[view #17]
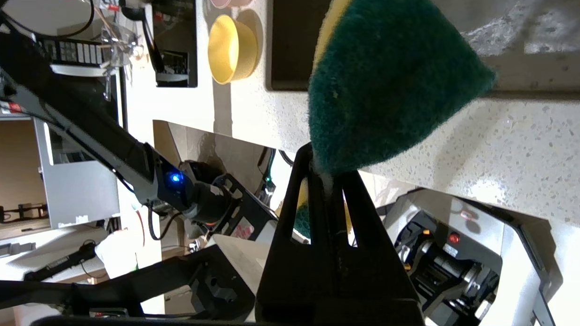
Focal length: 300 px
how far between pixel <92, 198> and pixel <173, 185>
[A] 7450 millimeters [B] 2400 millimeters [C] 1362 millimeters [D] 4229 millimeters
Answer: [C] 1362 millimeters
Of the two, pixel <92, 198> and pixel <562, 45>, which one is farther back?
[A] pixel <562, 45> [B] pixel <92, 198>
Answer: [B] pixel <92, 198>
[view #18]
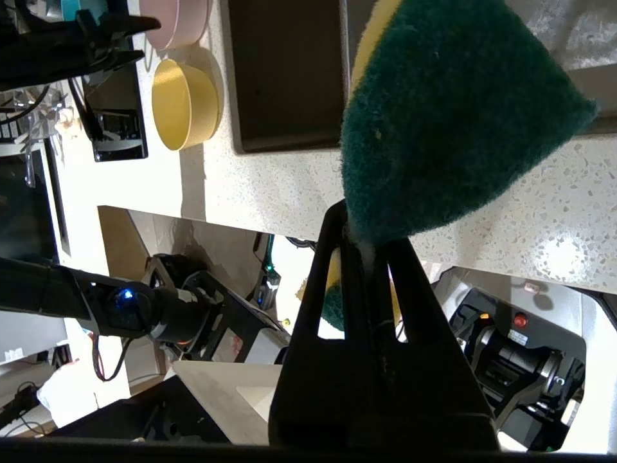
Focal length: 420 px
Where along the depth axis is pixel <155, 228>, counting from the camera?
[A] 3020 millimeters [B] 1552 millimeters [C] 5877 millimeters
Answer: [A] 3020 millimeters
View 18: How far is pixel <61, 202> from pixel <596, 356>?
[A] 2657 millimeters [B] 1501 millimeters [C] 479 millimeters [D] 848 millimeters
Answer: [B] 1501 millimeters
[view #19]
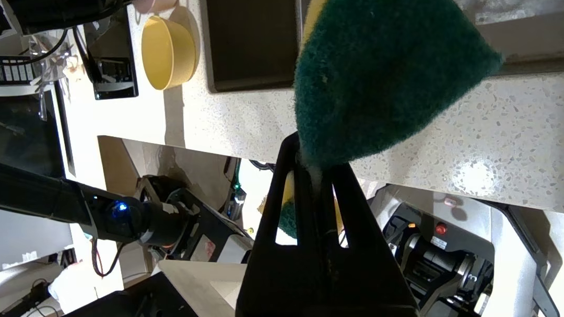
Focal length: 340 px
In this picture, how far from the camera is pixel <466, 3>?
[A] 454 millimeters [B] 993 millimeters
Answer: [A] 454 millimeters
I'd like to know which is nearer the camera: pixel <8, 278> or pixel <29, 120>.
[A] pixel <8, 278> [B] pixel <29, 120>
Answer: [B] pixel <29, 120>
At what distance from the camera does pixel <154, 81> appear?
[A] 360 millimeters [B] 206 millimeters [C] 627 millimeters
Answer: [C] 627 millimeters
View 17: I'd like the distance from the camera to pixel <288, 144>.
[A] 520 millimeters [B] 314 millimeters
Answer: [A] 520 millimeters
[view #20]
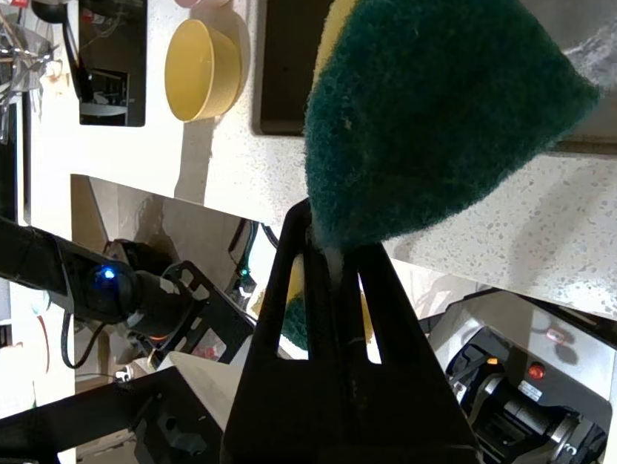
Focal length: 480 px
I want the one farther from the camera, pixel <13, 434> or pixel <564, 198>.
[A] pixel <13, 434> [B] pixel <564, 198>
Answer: [B] pixel <564, 198>
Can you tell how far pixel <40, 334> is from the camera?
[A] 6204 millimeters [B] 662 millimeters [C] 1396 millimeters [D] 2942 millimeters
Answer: [C] 1396 millimeters
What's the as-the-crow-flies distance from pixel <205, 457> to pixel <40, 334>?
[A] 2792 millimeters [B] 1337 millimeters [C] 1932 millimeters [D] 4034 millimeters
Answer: [B] 1337 millimeters
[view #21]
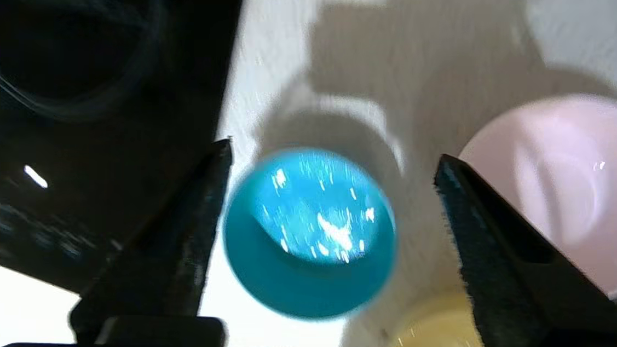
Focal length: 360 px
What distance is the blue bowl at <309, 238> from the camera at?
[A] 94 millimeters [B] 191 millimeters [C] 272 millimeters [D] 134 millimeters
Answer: [C] 272 millimeters
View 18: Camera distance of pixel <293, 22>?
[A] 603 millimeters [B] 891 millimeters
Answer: [A] 603 millimeters
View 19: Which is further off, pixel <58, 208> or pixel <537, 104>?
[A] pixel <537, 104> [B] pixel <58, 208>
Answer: [B] pixel <58, 208>
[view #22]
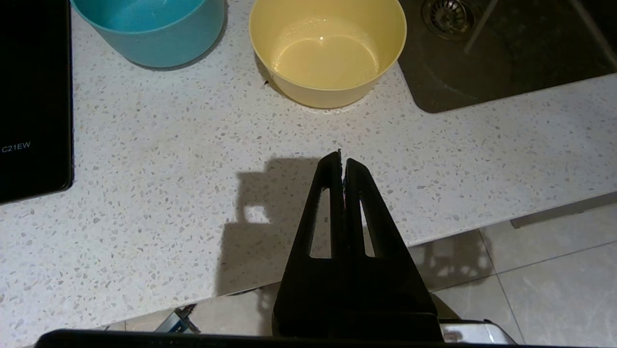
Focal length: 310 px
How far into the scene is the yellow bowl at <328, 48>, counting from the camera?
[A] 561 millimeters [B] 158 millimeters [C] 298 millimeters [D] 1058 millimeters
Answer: [C] 298 millimeters
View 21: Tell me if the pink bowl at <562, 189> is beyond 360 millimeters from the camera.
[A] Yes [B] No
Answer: [B] No
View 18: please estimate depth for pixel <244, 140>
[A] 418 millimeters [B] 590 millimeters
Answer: [B] 590 millimeters
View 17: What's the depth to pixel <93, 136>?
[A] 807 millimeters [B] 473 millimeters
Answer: [B] 473 millimeters
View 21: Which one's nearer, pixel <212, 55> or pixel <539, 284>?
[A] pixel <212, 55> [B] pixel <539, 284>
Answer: [B] pixel <539, 284>
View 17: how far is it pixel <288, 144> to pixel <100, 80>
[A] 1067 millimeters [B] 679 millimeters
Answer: [A] 1067 millimeters
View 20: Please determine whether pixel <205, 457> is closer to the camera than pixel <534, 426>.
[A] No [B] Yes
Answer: [B] Yes
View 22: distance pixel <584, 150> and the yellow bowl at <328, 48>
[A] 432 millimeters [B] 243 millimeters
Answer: [B] 243 millimeters
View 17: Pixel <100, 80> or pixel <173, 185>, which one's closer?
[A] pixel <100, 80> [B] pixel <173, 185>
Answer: [B] pixel <173, 185>
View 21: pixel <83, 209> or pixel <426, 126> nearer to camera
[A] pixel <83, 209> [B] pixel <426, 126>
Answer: [B] pixel <426, 126>
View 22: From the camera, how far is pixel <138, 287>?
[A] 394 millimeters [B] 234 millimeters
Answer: [B] 234 millimeters
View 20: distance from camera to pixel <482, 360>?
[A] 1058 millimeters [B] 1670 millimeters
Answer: [A] 1058 millimeters
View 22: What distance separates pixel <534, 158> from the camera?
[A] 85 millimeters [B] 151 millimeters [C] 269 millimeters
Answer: [C] 269 millimeters
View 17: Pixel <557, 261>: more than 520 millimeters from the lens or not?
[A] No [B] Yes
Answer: [B] Yes
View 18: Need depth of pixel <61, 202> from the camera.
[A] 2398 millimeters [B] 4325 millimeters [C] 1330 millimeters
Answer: [C] 1330 millimeters
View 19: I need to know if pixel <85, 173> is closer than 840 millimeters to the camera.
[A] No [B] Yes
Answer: [A] No
